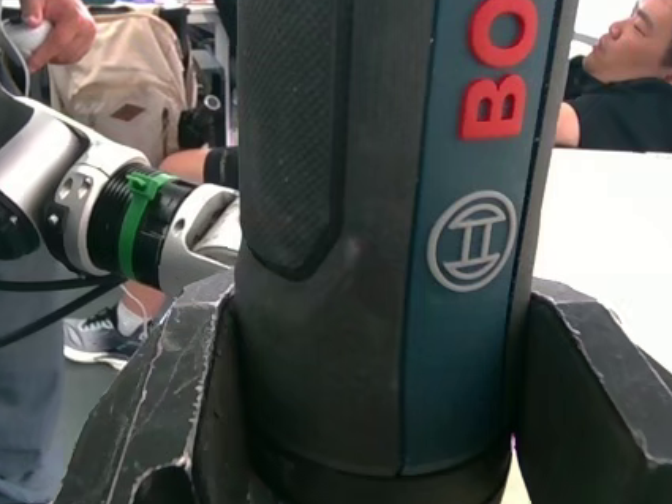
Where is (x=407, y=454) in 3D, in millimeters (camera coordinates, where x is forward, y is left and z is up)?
(75, -8, -24)

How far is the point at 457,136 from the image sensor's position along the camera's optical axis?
0.060 metres

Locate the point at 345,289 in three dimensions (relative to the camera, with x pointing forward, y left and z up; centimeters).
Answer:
(6.5, -0.1, -0.4)

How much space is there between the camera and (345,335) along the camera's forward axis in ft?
0.222

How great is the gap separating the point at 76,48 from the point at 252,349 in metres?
0.751

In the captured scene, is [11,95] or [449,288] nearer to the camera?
[449,288]

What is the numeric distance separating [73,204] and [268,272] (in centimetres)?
25.3

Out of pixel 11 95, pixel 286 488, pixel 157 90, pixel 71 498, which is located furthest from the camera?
pixel 157 90

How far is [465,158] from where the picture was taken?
61mm

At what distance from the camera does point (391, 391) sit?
0.070 m

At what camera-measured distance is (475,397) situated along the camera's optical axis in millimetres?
75

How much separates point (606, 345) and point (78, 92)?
119.8cm

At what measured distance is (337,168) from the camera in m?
0.061

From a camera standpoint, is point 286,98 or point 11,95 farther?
point 11,95

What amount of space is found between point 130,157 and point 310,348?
267 millimetres

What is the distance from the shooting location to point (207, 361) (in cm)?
6.8

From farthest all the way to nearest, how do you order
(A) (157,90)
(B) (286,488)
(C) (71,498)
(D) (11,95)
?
1. (A) (157,90)
2. (D) (11,95)
3. (B) (286,488)
4. (C) (71,498)

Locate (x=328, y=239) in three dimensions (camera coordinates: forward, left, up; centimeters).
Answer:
(6.4, 0.1, 0.1)

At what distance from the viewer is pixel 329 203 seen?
62 millimetres

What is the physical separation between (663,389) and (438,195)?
0.100ft

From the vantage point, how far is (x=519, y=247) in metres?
0.068

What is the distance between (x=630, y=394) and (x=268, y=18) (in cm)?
5.2

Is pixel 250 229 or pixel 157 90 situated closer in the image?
pixel 250 229
